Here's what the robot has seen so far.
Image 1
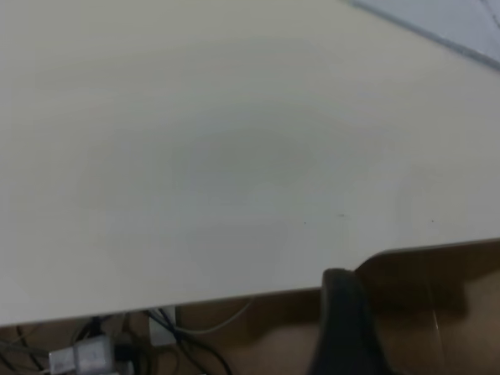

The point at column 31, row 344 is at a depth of 129 cm.
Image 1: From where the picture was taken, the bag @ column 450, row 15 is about 53 cm away.
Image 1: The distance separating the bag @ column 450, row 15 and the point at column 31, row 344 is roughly 121 cm.
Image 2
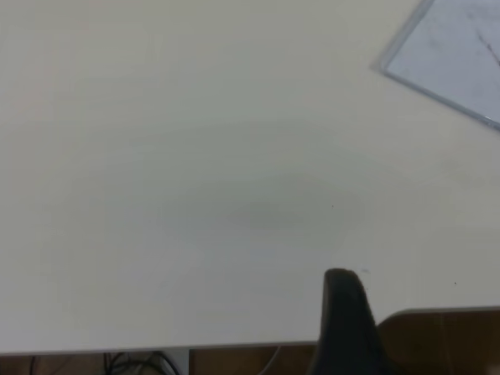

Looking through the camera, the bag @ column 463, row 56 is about 57 cm away.
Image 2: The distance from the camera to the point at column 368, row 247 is 48 cm.
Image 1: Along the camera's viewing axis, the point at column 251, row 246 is 46 cm out.
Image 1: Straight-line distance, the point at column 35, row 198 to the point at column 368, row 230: 30 cm.
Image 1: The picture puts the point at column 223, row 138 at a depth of 49 cm.
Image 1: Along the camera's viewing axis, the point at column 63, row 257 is 46 cm out.
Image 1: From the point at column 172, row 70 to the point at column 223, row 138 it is 9 cm.
